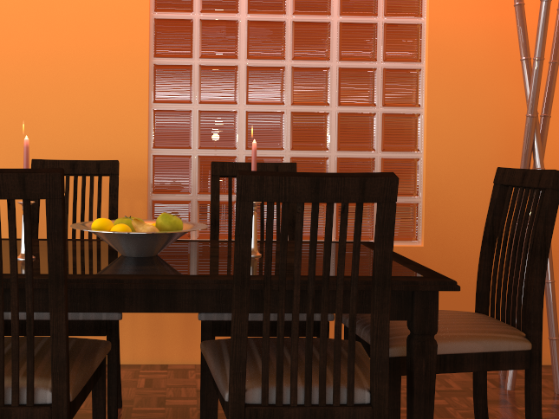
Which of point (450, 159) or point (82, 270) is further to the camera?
point (450, 159)

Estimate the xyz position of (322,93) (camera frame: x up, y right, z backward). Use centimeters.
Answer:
(45, 17, -301)

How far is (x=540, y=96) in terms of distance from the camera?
10.2ft

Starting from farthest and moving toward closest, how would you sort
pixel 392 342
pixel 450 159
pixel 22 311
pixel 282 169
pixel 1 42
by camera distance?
1. pixel 450 159
2. pixel 1 42
3. pixel 282 169
4. pixel 392 342
5. pixel 22 311

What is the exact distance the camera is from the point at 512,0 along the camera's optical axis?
10.0 ft

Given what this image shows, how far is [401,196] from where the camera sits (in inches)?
121

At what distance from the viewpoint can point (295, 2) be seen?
2976mm

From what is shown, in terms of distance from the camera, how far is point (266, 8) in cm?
296

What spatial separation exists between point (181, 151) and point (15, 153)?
2.09ft

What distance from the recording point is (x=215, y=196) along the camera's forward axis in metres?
2.46

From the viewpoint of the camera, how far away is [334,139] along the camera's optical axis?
304 cm

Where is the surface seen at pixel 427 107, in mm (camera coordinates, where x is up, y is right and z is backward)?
(400, 577, -3053)

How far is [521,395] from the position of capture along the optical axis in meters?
2.78

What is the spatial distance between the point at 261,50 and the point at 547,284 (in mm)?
1348

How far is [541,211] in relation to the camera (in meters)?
1.90

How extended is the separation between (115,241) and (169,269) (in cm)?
20

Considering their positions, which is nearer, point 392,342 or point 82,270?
point 82,270

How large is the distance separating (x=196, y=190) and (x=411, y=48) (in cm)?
101

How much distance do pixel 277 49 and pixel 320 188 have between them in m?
1.76

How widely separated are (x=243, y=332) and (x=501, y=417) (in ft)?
4.78

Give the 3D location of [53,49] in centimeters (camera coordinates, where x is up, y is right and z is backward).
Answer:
(61, -86, -285)

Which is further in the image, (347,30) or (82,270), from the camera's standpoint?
(347,30)

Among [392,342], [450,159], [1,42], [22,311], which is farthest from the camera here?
[450,159]
